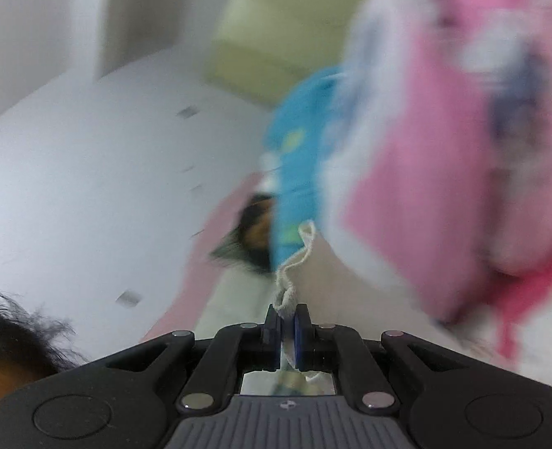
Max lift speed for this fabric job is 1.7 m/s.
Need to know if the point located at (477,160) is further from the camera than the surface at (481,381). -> yes
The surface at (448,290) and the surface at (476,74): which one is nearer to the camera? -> the surface at (476,74)
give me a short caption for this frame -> Gripper holding pale fabric near colorful cloth
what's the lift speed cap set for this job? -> 1.7 m/s
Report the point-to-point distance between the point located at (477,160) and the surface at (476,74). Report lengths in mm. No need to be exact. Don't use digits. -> one hundred four millimetres
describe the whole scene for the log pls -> A black gripper at the bottom of the frame has pale cloth at its jaws. Behind it is blurry fabric in pink, white and blue, with a plain light grey surface on the left. Something dark and hair-like shows at the lower left edge.
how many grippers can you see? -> one
